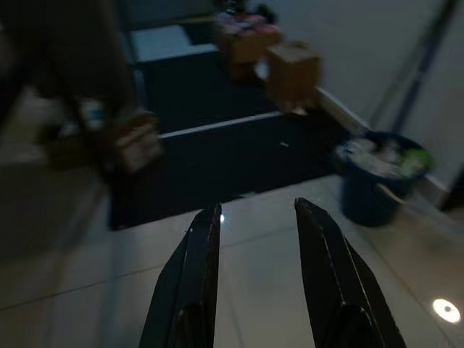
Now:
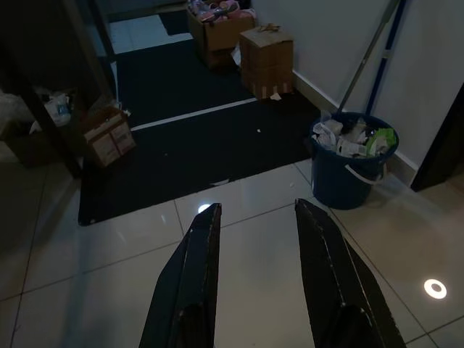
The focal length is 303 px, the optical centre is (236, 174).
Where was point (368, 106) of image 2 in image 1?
[395, 126]
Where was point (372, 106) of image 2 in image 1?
[401, 126]
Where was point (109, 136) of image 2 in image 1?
[139, 143]
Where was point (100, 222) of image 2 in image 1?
[130, 228]
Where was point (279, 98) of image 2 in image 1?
[303, 113]
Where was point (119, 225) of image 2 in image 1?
[149, 232]
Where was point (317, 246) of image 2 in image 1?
on the gripper
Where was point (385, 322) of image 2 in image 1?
on the gripper
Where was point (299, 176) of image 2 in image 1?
[325, 192]
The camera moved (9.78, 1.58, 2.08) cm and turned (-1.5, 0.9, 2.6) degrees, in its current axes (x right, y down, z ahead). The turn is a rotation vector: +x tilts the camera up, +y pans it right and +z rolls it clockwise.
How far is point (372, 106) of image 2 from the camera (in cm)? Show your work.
Same point in image 1: (401, 126)
Lens distortion: small
With the camera's turn undone = (401, 126) rotated by (1.5, -0.9, -2.6) degrees = (393, 111)
Parallax in x = 393 - 372 = 21 px
Pixels from centre = 393 - 236 = 157 px
Depth = (focal length * move right - pixels from centre * move ahead) / parallax = (303 * 9.78 - 157 * 2.08) / 21 = (2963.34 - 326.56) / 21 = 2636.78 / 21 = 125.6 cm
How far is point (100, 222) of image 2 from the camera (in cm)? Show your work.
Same point in image 1: (130, 228)
Lens distortion: small
With the camera's turn undone = (130, 228) rotated by (1.5, -0.9, -2.6) degrees = (128, 225)
Parallax in x = 128 - 100 = 28 px
Pixels from centre = 128 - 236 = -108 px
Depth = (focal length * move right - pixels from centre * move ahead) / parallax = (303 * 9.78 - (-108) * 2.08) / 28 = (2963.34 - (-224.64)) / 28 = 3187.98 / 28 = 113.9 cm
